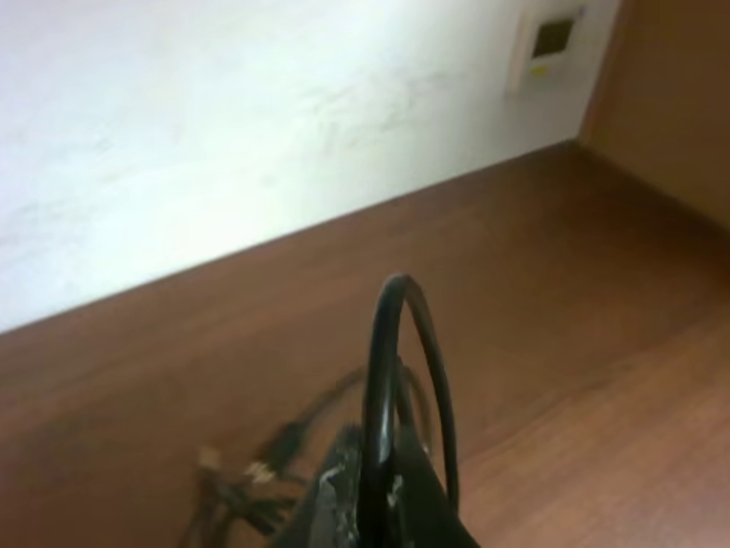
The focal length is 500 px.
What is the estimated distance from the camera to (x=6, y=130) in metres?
0.473

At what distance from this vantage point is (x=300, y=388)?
0.546 m

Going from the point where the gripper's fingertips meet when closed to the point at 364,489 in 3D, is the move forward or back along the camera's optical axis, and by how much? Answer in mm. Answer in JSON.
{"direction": "back", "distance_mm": 24}

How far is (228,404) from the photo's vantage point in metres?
0.530

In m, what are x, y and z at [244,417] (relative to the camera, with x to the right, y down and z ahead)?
(-0.125, 0.150, 0.519)

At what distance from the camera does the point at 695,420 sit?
52.3 centimetres

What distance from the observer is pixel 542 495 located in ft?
1.524

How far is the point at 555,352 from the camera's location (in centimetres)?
59.0

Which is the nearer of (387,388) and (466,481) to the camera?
(387,388)

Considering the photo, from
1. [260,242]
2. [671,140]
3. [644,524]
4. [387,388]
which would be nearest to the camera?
[387,388]

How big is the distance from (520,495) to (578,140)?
2.470 feet

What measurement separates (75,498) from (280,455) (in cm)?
18.6

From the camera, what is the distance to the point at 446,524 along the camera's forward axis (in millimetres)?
59

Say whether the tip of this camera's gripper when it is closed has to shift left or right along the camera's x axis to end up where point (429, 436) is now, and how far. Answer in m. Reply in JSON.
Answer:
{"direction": "right", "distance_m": 0.064}

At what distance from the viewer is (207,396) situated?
53.6 cm

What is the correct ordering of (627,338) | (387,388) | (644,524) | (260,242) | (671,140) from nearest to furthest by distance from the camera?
(387,388) < (644,524) < (627,338) < (260,242) < (671,140)

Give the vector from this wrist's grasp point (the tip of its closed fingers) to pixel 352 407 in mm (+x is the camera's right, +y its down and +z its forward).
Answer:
(-17, 109, 436)

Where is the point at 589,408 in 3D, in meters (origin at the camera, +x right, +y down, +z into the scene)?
(0.248, 0.149, 0.533)

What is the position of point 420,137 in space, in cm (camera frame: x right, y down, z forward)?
(8.6, -20.9, 75.6)

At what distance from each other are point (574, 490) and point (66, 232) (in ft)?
1.975

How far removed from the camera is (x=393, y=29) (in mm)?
618

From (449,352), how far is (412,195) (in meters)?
0.320

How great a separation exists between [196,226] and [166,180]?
0.078 m

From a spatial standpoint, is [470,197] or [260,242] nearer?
[260,242]

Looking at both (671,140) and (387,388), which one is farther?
(671,140)

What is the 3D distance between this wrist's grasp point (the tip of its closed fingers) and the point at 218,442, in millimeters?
451

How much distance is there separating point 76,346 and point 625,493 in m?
0.612
